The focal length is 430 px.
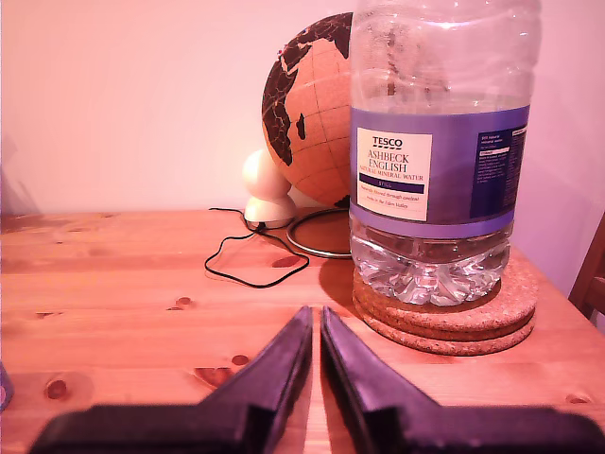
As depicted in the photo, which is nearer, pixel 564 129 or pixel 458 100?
pixel 458 100

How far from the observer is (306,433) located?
30.8cm

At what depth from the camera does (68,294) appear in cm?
52.3

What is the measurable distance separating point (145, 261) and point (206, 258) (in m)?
0.086

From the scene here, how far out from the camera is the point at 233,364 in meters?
0.387

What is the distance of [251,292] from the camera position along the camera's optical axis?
501mm

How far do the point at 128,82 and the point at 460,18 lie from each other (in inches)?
21.03

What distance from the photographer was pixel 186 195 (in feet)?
2.437

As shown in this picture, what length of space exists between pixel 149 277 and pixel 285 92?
0.289 metres

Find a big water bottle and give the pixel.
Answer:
(434,152)

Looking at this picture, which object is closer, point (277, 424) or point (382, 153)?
point (277, 424)

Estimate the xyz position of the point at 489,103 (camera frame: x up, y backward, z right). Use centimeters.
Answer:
(9.0, -31.5, 13.2)

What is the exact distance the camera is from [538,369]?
0.360m

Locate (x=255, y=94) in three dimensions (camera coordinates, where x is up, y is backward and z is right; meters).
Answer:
(0.208, -0.673, -0.082)

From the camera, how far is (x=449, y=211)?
343mm

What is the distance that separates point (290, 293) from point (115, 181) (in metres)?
0.416

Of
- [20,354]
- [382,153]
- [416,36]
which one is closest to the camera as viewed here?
[416,36]

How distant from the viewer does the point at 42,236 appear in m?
0.694
